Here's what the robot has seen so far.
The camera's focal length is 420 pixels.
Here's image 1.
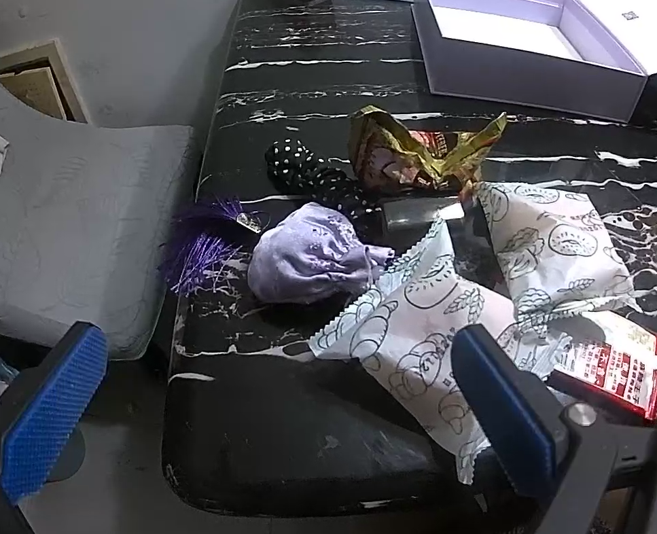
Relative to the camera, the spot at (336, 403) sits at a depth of 20.4 cm.
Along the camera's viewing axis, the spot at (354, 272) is 19.9 cm out.
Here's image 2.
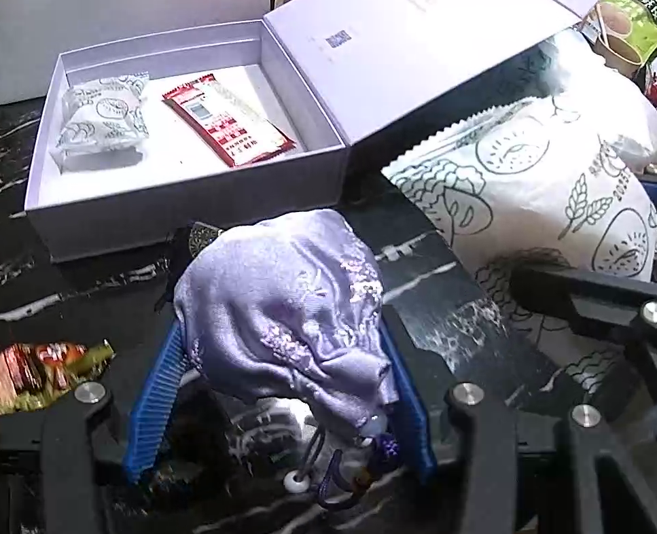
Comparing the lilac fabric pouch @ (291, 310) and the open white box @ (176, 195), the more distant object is the open white box.
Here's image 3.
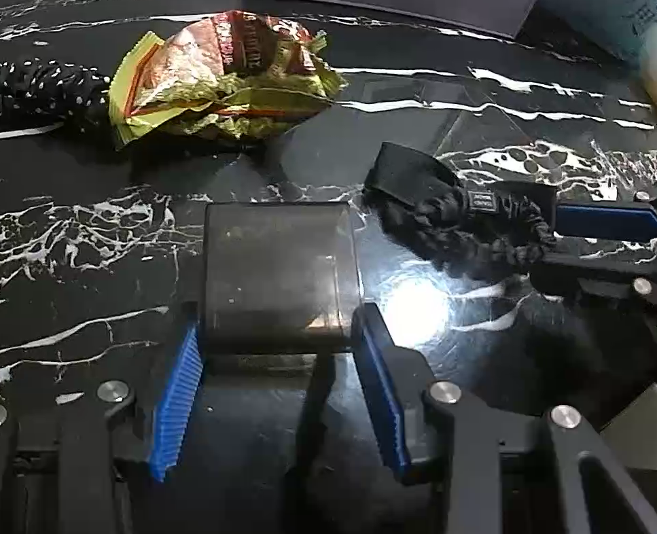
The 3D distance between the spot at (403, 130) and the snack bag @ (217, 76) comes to 9.9 cm.
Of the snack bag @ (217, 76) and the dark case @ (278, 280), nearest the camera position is the dark case.
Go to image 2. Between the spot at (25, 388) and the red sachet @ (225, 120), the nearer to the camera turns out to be the spot at (25, 388).
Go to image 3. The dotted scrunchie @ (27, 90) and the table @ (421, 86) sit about 20.9 cm from each other.
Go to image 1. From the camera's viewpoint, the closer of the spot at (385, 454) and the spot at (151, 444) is the spot at (385, 454).
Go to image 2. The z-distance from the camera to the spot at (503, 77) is 31.6 cm.
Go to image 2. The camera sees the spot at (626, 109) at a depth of 29.5 cm.
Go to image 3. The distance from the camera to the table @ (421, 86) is 22.3 cm.
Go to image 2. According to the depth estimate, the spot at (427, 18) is 30.0 cm from the camera.
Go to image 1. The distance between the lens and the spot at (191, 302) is 23.4 cm.
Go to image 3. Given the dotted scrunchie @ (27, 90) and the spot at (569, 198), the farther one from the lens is the spot at (569, 198).
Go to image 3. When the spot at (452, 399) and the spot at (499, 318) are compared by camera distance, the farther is the spot at (499, 318).
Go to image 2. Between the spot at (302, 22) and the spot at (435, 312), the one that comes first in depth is the spot at (435, 312).
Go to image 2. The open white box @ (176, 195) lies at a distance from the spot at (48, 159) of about 13.2 cm.
